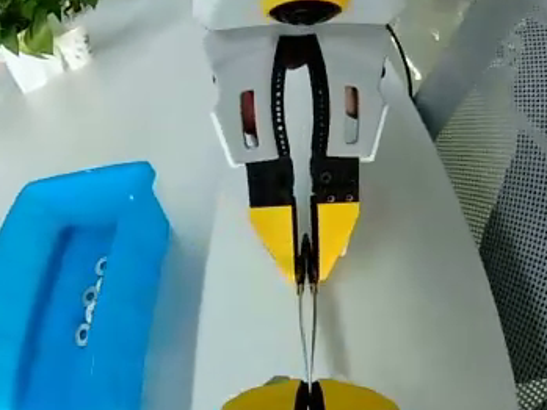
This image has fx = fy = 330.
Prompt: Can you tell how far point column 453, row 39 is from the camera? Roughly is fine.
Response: approx. 0.25 m

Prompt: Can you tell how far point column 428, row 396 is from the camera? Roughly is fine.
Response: approx. 0.13 m

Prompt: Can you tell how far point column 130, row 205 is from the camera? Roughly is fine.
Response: approx. 0.17 m

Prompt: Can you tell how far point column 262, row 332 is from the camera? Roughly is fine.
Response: approx. 0.16 m

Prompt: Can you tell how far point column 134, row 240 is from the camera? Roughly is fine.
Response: approx. 0.17 m

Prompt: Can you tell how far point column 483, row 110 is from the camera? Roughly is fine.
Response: approx. 0.24 m

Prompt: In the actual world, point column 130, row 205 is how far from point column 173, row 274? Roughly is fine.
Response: approx. 0.05 m

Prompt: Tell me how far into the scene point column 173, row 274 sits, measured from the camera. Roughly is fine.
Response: approx. 0.20 m

